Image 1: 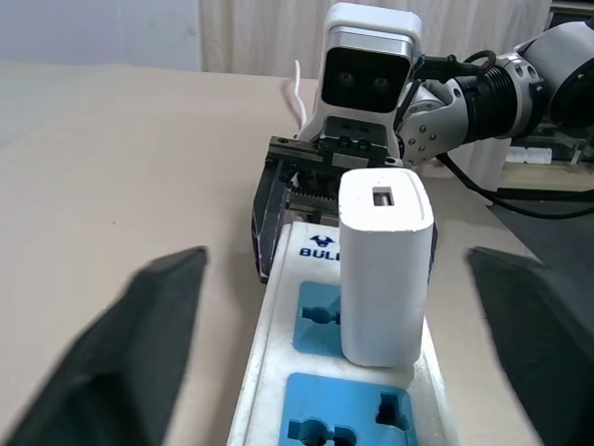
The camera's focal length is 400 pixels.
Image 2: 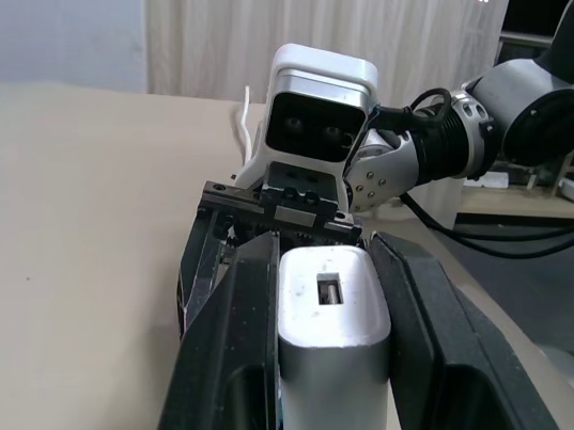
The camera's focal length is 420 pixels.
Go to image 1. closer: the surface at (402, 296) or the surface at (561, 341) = the surface at (561, 341)
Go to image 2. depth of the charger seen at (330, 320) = 8 centimetres
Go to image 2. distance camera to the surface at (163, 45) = 118 centimetres
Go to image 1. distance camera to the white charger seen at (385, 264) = 10 centimetres
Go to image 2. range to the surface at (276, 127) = 19 centimetres
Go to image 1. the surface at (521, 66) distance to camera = 30 centimetres
